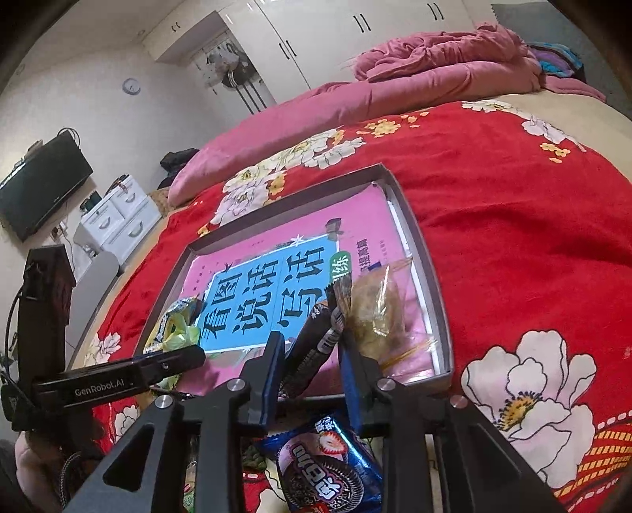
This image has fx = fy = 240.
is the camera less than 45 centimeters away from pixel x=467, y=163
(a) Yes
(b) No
a
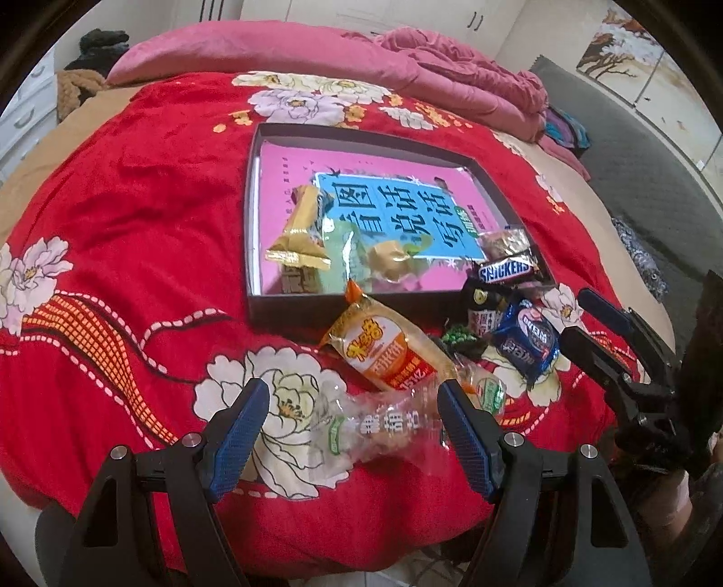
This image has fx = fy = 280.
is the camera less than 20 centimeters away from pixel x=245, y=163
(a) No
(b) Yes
a
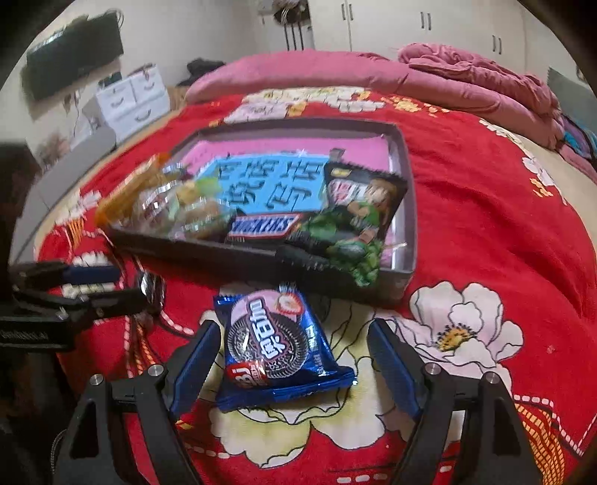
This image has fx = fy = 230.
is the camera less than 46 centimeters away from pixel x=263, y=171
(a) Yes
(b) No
a
